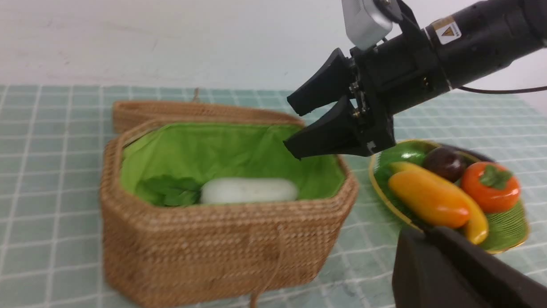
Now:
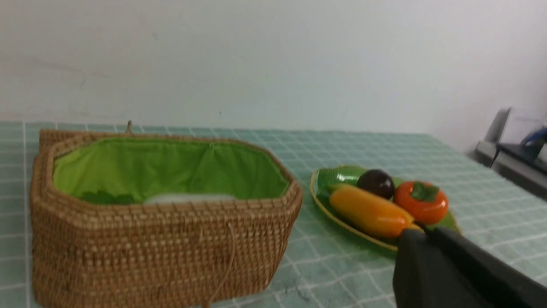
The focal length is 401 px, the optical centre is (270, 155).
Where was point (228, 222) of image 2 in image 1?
[279, 224]
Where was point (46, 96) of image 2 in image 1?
[119, 62]
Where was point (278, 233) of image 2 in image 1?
[328, 233]
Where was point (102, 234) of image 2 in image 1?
[162, 235]
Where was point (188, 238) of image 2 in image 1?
[240, 238]
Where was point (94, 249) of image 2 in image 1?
[154, 248]
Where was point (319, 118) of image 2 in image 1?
hidden
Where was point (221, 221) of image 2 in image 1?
[271, 223]
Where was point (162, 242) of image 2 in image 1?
[216, 242]
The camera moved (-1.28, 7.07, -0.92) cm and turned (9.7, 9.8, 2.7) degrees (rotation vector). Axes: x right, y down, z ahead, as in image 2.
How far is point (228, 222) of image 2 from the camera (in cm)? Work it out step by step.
Match in image 1: (279, 224)
Lens distortion: small
Without the rotation = (279, 224) rotated by (-9.7, -9.8, -2.7) degrees = (214, 299)
Shift in y = 299 - 222 = 77 px
Pixels from centre = 299 - 155 = 144 px
Depth = (focal length * move down - pixels from centre * move ahead) / shift = (401 * 7.07 - 144 * (-0.92)) / 77 = (2835.07 - (-132.48)) / 77 = 2967.55 / 77 = 38.5 cm
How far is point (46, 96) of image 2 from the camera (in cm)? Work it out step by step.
Match in image 1: (119, 62)
Lens distortion: small
Without the rotation = (119, 62) rotated by (-9.7, -9.8, -2.7) degrees = (36, 136)
Shift in y = 136 - 96 = 40 px
Pixels from centre = 136 - 155 = -19 px
Depth = (focal length * move down - pixels from centre * move ahead) / shift = (401 * 7.07 - (-19) * (-0.92)) / 40 = (2835.07 - 17.48) / 40 = 2817.59 / 40 = 70.4 cm
